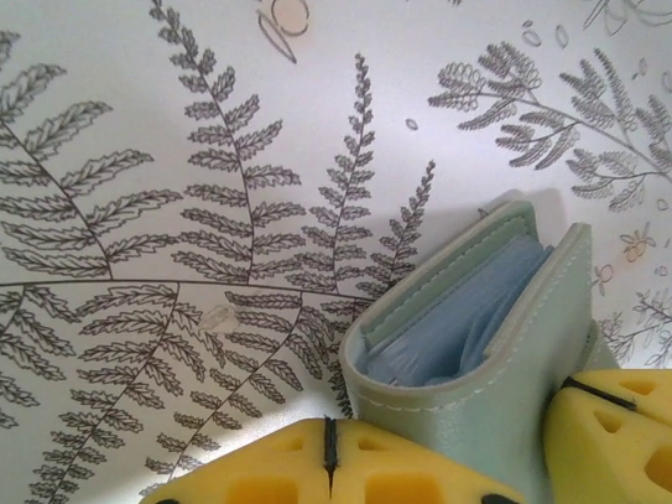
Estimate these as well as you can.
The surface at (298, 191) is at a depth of 3.8 inches.
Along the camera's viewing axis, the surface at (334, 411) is 4.3 inches out.
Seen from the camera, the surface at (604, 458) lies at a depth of 3.6 inches.
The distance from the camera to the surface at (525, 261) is 4.4 inches.
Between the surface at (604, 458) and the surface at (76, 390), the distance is 3.9 inches.
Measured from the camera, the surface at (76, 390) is 3.2 inches away.
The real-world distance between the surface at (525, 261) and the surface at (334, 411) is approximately 2.2 inches.
